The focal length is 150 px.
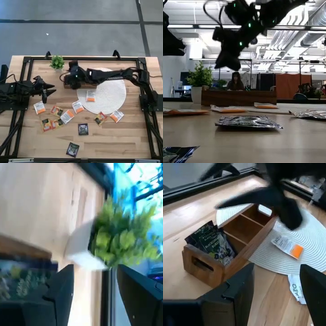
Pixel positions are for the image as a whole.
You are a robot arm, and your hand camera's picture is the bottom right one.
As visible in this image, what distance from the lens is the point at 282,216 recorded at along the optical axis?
195 mm

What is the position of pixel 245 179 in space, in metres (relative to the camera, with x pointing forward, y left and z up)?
(0.654, -0.007, 0.288)

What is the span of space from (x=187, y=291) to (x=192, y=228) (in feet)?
0.518

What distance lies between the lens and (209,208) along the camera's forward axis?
43.4 centimetres

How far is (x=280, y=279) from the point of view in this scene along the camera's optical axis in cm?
30.1

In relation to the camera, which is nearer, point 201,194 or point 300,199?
point 201,194

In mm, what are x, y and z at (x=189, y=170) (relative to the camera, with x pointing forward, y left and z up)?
(2704, 928, 1272)

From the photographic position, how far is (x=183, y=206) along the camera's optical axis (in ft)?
1.374

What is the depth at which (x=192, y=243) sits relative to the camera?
0.246m

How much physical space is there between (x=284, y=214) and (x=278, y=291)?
158 mm

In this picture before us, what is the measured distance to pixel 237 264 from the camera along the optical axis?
264 millimetres

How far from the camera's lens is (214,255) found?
10.13 inches

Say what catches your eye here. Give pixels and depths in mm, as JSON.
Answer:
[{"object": "round white woven mat", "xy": [316, 244], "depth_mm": 409}, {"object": "black tea packets", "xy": [209, 244], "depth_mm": 260}]

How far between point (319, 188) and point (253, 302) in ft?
2.080

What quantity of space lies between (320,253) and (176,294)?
350mm

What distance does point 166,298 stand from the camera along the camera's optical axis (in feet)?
0.790

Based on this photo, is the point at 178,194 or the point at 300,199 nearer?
the point at 178,194

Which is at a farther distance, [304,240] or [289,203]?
[304,240]
